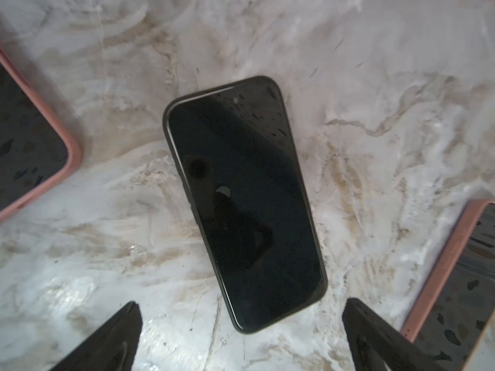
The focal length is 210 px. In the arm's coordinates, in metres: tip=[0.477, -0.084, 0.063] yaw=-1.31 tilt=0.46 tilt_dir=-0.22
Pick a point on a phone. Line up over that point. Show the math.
Phone: pixel (225, 125)
Going straight down, the gripper lands at: (224, 274)
Offset right in the image ≈ 0.001 m
Offset up in the image ≈ 0.088 m
Image right, in the arm's axes = (cos(yaw), sin(yaw)) = (cos(-1.31), sin(-1.31)) = (0.258, -0.966)
Image up, in the arm's axes = (-sin(yaw), cos(yaw)) = (0.966, 0.258)
Move = offset right · image right + offset up · image up = 0.001 · (0.258, -0.966) + 0.088 · (0.966, 0.258) = (0.085, 0.022) m
Goal = tip + move = (0.477, -0.084) + (0.085, 0.022) = (0.562, -0.062) m
Distance to move = √(0.085² + 0.022²) = 0.088 m
Lined up before moving (within 0.02 m)? 0.088 ≥ 0.02, so no
